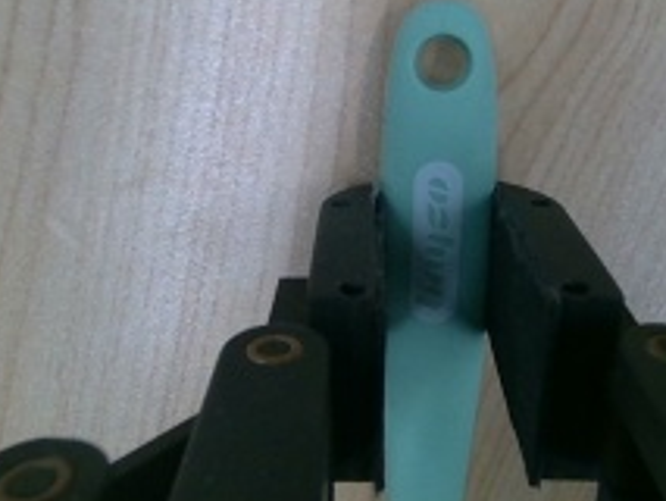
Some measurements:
In this picture, how far from the camera is the spot at (454, 70)? Answer in a sentence.
=> Looking through the camera, the spot at (454, 70) is about 90 mm away.
Looking at this photo, what's the depth of the spot at (598, 148)? Answer in a sentence.
=> The image puts the spot at (598, 148) at a depth of 102 mm.
Report the depth value at the spot at (139, 233). Answer in a sentence.
=> The distance from the camera to the spot at (139, 233) is 112 mm.
i need the depth for the spot at (411, 54)
Answer in a sentence.
=> The image puts the spot at (411, 54) at a depth of 87 mm.
